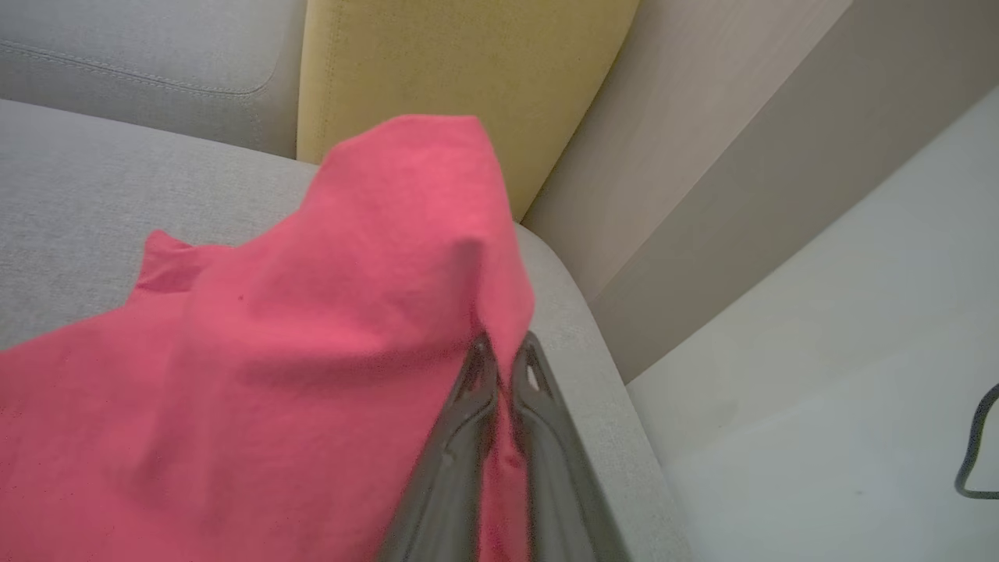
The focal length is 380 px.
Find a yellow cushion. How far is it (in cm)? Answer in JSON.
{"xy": [501, 61], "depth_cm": 37.7}
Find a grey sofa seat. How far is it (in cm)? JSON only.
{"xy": [178, 65], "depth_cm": 39.2}
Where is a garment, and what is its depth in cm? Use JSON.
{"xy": [192, 408], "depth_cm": 11.9}
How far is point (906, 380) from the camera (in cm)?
39.2
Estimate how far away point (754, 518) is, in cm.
52.6
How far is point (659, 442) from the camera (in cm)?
66.1
